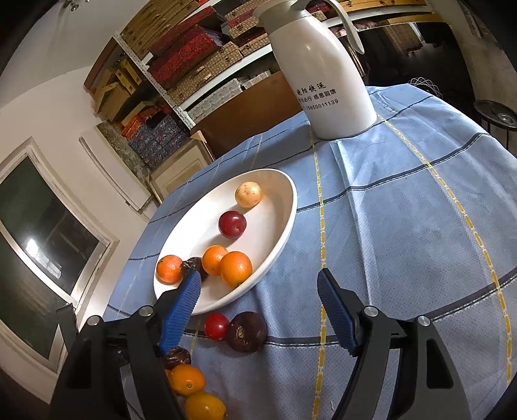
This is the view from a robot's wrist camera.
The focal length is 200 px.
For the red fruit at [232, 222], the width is 3.7 cm.
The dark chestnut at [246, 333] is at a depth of 15.6 cm.
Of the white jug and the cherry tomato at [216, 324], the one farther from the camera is the white jug.
